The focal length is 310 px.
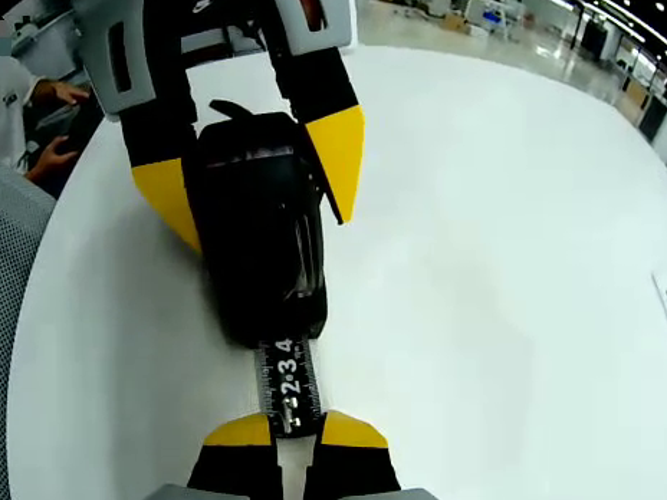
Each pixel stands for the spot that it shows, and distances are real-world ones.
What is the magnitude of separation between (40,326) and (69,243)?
68mm

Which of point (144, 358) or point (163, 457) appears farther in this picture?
point (144, 358)

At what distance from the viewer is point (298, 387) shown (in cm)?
11.8

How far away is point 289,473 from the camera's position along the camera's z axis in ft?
0.348

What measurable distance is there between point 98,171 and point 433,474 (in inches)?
12.93

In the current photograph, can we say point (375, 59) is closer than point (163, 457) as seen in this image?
No

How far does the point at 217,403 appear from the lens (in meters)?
0.121

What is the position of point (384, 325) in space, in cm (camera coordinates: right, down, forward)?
(2.6, 3.8, 15.0)

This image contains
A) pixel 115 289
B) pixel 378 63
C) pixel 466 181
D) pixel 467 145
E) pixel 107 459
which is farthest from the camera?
pixel 378 63

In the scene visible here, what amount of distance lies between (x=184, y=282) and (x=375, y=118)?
20.9 cm

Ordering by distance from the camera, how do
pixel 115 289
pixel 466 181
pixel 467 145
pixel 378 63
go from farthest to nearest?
pixel 378 63 → pixel 467 145 → pixel 466 181 → pixel 115 289

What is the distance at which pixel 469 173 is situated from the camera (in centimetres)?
22.3

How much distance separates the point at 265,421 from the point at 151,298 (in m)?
0.104

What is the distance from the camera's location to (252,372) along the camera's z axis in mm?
132

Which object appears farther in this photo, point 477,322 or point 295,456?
point 477,322

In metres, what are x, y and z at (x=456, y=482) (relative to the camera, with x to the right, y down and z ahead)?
(0.062, 0.108, 0.105)

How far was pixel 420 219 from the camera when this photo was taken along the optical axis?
0.191m

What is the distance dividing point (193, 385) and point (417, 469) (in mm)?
114

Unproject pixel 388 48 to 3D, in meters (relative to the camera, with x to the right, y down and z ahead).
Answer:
(0.092, -0.306, 0.386)

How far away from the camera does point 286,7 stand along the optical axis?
0.243 feet

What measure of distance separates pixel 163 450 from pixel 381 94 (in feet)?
1.118

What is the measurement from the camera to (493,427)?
0.121 meters

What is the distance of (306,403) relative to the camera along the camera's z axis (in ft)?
0.365
